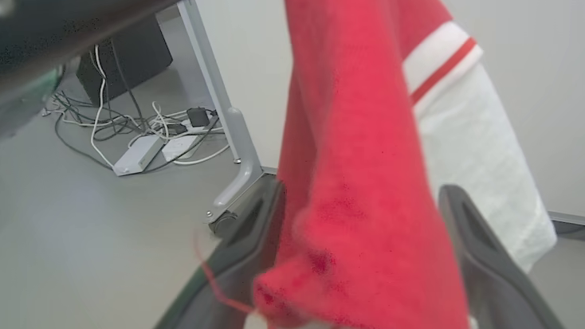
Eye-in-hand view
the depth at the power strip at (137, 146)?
139.2 cm
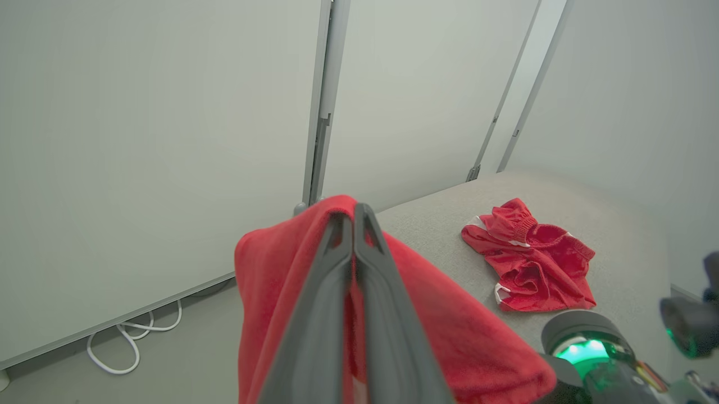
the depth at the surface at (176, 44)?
44.4 cm
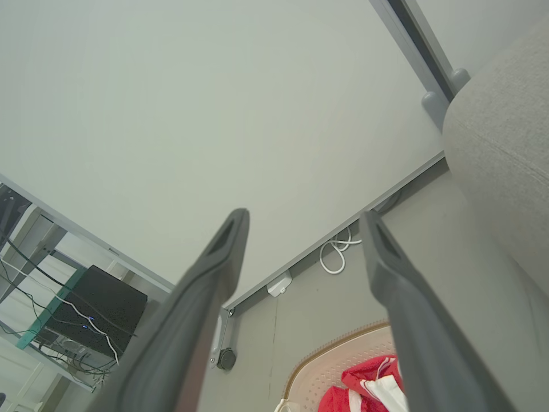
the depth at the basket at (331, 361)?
51.2 cm
